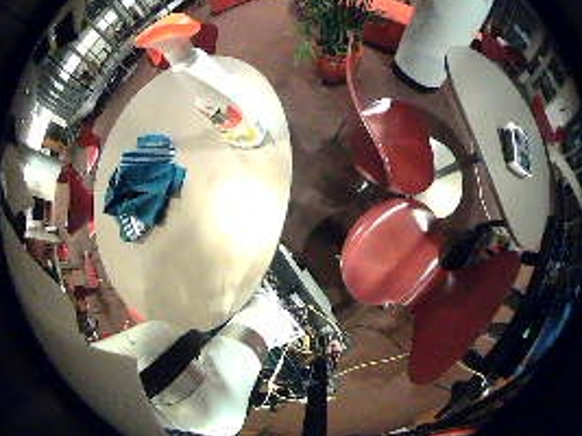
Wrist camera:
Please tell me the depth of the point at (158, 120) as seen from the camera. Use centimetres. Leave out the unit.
37
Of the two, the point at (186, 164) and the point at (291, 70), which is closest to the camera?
point at (186, 164)
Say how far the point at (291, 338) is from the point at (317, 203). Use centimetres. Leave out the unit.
83
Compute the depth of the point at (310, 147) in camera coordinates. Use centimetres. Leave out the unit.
108
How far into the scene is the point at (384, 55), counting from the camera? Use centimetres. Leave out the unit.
95
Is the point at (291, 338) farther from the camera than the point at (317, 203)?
No.
